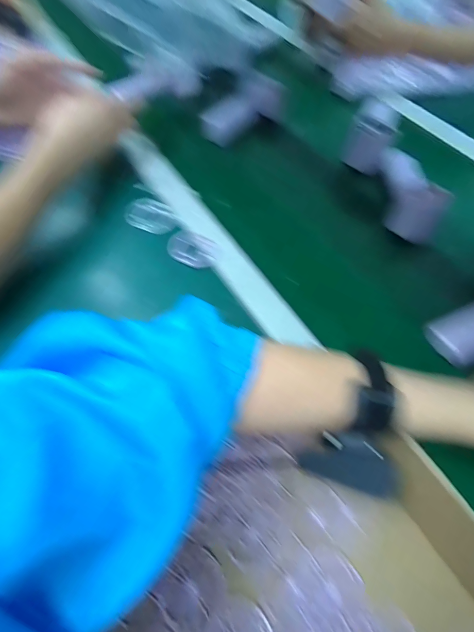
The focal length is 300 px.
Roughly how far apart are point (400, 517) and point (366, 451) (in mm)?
117

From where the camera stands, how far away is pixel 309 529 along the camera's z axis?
0.867 feet

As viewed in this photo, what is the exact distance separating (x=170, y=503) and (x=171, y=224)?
0.372m

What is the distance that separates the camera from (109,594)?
0.455 feet

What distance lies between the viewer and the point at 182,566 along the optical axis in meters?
0.250

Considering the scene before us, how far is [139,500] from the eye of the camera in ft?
0.476

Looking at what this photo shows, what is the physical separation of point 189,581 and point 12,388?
8.64 inches

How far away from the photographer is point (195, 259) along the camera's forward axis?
0.404m

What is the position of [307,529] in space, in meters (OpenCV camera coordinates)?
(0.062, 0.188, 0.265)

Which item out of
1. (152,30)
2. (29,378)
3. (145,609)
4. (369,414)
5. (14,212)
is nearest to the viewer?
(29,378)

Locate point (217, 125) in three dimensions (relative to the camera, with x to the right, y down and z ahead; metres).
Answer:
(-0.032, -0.314, 0.497)

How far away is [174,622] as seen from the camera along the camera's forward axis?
0.238m

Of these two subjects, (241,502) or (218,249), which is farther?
(218,249)

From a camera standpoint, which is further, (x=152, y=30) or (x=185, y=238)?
(x=152, y=30)

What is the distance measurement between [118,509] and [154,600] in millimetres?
171

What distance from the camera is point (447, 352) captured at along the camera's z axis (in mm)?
325

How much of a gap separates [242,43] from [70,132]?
1.564 ft

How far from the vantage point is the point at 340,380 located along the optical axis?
20.6 centimetres

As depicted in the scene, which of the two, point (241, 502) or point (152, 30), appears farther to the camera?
point (152, 30)

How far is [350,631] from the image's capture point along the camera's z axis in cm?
23.0

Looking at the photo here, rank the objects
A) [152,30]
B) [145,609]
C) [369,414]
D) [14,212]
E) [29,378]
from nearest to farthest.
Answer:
1. [29,378]
2. [369,414]
3. [145,609]
4. [14,212]
5. [152,30]

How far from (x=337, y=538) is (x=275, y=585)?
6.5cm

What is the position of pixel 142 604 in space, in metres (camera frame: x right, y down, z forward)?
(-0.075, 0.230, 0.240)
